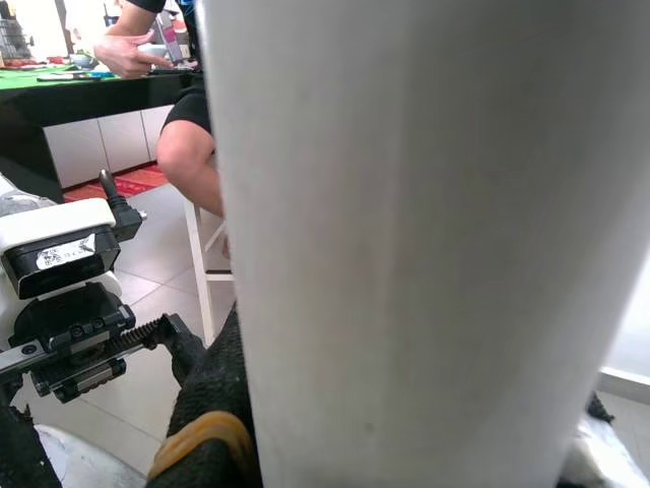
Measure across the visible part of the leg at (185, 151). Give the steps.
True size ≈ 17.3 cm
Endpoints: (181, 120), (192, 202)
Size in the image = √((192 − 181)² + (202 − 120)²) = 83 px
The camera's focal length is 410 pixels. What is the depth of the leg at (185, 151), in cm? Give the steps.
Depth = focal length × true size / size in the image = 410 × 17.3 / 83 = 85.5 cm
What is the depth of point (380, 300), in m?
0.053
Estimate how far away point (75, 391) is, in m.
0.205
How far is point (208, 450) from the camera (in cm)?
6.4
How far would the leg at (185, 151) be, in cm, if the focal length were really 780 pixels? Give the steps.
Depth = focal length × true size / size in the image = 780 × 17.3 / 83 = 162.6 cm
